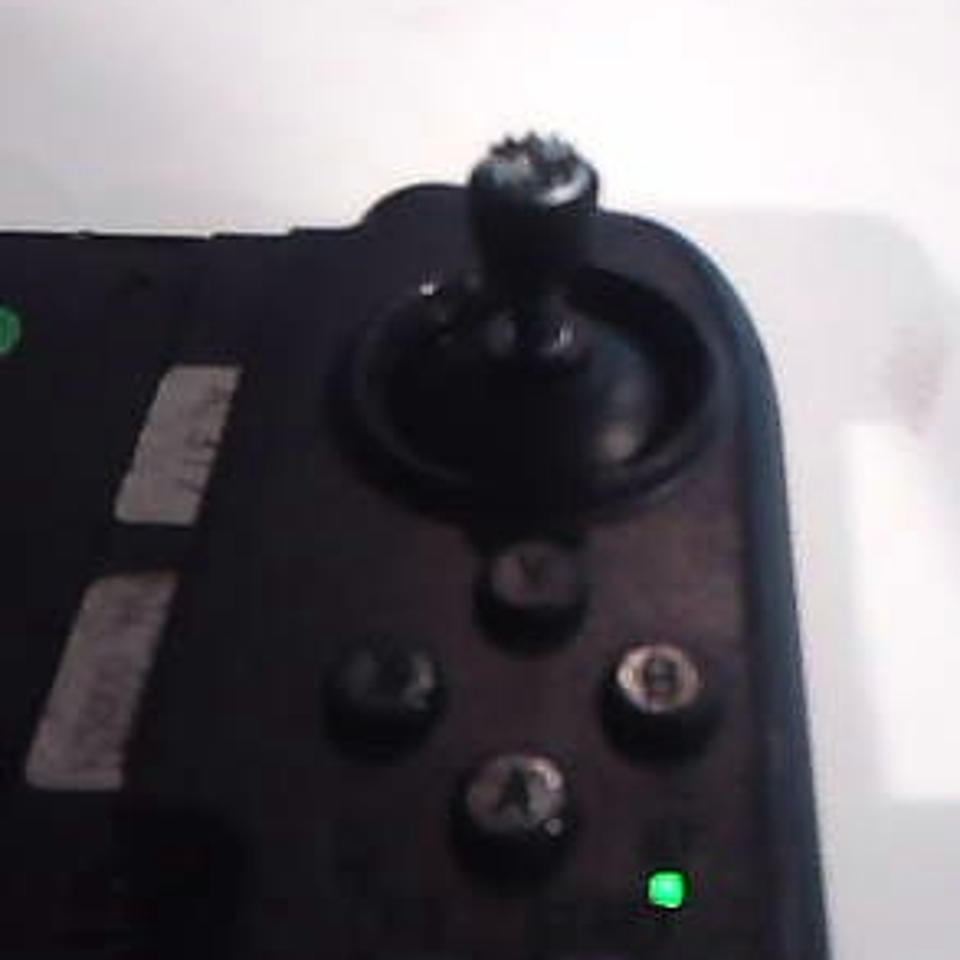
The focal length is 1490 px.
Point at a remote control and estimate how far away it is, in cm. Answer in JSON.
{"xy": [473, 830], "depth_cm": 8.4}
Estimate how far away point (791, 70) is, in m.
0.207
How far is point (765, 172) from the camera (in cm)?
19.5
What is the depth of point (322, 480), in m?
0.104
